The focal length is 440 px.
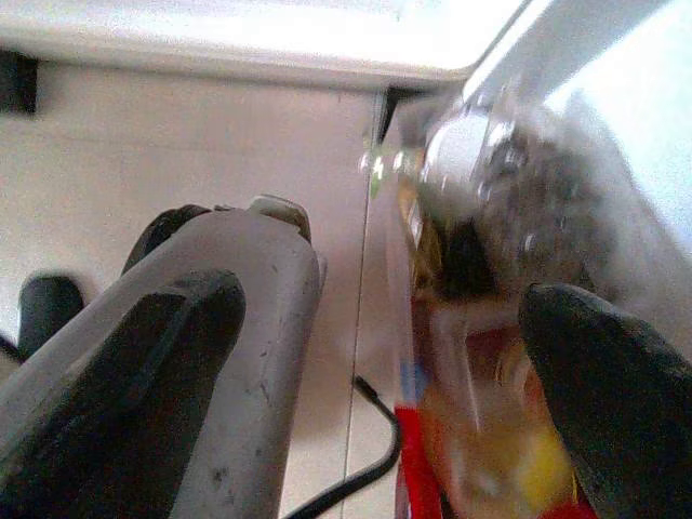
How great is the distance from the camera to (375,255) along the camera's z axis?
2.012ft

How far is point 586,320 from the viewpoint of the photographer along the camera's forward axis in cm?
8.0

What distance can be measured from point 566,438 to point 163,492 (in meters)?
0.073

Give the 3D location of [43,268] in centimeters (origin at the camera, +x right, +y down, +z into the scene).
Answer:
(-39.0, 2.0, 56.3)

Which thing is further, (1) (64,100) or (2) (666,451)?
(1) (64,100)

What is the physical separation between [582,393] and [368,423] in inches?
23.23

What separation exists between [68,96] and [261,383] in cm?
60.0

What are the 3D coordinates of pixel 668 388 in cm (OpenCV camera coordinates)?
(4.7, 2.0, 6.4)

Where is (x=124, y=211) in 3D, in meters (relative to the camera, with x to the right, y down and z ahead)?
(-0.289, -0.055, 0.572)

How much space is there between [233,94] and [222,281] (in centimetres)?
54.0

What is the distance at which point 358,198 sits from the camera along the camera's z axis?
603mm

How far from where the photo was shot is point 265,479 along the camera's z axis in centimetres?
9.9

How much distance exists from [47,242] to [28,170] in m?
0.094

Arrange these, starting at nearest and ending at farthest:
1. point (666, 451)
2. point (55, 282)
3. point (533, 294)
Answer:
point (666, 451), point (533, 294), point (55, 282)

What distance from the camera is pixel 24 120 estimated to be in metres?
0.551

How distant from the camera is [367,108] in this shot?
59.1 cm

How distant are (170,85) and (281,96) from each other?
143 mm

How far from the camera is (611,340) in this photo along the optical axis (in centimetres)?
7.4

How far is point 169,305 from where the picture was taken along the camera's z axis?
0.247ft

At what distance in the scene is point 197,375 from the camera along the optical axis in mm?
79

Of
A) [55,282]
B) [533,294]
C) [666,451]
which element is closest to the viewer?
[666,451]

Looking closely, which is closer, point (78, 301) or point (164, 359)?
point (164, 359)
